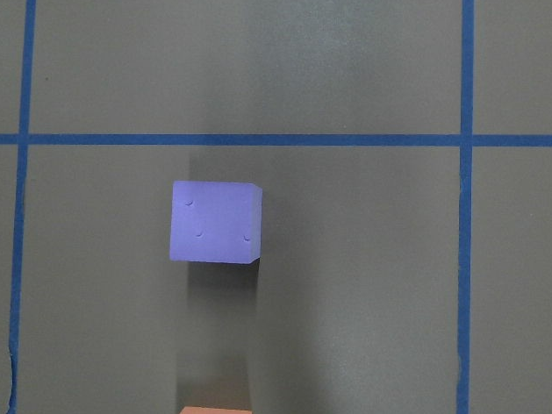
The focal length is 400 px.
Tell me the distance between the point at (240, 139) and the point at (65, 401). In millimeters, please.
288
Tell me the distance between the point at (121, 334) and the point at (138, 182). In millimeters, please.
138
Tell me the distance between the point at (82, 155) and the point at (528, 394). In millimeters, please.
441
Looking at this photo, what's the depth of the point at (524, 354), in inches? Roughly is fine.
13
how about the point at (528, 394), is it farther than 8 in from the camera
Yes.
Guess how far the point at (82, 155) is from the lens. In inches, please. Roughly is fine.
15
